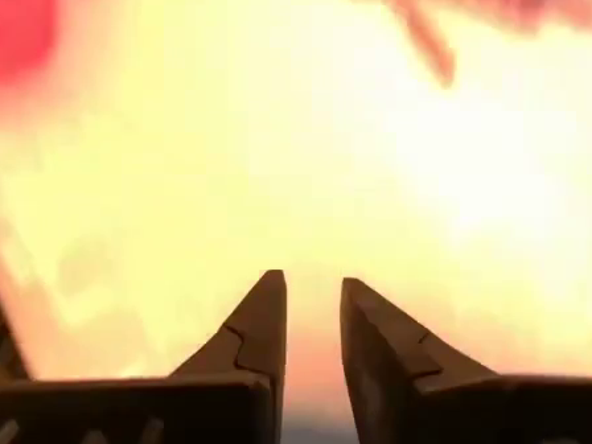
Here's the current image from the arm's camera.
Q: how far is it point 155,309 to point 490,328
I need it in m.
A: 0.219 m
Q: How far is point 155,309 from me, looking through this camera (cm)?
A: 30.7 cm
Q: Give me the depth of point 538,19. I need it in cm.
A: 26.5 cm
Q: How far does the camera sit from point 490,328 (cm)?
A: 24.7 cm
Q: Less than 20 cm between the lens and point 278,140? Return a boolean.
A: false
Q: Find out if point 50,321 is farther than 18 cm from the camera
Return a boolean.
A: true
